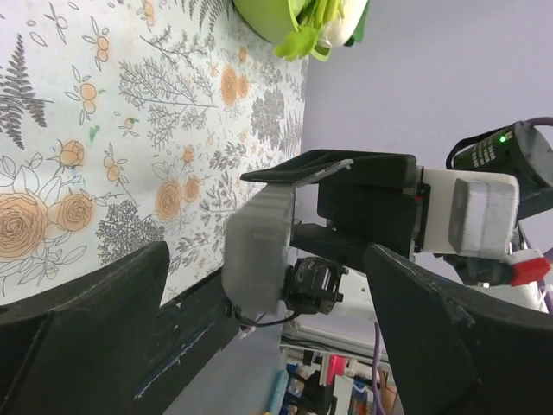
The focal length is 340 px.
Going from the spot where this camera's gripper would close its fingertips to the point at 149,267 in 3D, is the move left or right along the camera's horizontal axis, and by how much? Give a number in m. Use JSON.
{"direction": "left", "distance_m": 0.044}

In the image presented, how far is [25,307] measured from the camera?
0.257 feet

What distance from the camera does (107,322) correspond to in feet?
0.32

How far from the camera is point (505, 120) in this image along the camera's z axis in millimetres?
669

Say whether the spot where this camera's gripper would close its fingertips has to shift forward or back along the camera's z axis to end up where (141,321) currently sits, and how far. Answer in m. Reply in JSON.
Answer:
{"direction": "back", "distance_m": 0.029}

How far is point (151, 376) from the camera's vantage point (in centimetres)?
34.6

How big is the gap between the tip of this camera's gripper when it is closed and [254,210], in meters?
0.03

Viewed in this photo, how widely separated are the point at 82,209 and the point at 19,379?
196 mm

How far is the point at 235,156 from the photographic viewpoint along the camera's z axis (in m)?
0.46

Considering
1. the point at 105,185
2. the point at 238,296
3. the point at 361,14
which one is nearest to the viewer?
the point at 238,296

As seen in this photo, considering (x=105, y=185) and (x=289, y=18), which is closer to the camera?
(x=105, y=185)

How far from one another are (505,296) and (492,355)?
365mm

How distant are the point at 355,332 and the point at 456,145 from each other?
0.66m

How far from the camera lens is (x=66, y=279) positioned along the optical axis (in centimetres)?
23.2

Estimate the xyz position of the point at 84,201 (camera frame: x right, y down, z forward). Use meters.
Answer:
(-0.131, -0.006, 0.237)

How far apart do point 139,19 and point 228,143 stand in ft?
0.62

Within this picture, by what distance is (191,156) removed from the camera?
0.36m

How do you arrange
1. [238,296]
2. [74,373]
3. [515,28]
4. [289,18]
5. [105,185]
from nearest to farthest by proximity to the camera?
1. [74,373]
2. [238,296]
3. [105,185]
4. [289,18]
5. [515,28]

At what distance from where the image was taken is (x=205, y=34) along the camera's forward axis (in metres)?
0.35

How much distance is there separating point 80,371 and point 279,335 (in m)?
0.81

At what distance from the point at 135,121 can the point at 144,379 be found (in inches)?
9.88

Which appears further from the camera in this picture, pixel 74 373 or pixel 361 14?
pixel 361 14

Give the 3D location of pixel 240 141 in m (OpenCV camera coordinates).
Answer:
(-0.040, -0.095, 0.467)

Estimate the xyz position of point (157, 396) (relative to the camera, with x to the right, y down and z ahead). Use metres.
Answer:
(-0.120, 0.199, 0.359)

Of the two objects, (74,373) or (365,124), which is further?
(365,124)

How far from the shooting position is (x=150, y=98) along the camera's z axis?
11.29 inches

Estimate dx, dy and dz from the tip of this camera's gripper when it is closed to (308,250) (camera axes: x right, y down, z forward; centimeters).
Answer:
(3.1, 1.2, 10.9)
